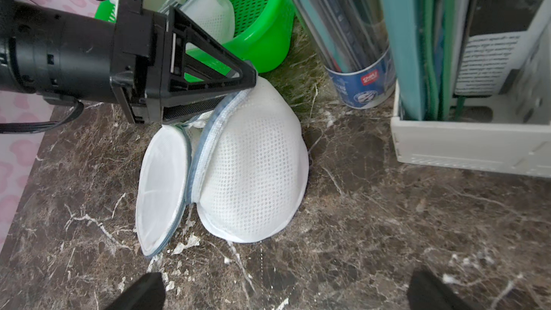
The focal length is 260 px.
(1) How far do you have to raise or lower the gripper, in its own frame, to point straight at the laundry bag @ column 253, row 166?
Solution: 41 mm down
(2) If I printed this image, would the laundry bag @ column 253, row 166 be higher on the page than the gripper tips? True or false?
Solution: True
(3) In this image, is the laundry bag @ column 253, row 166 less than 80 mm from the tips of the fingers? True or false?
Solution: False
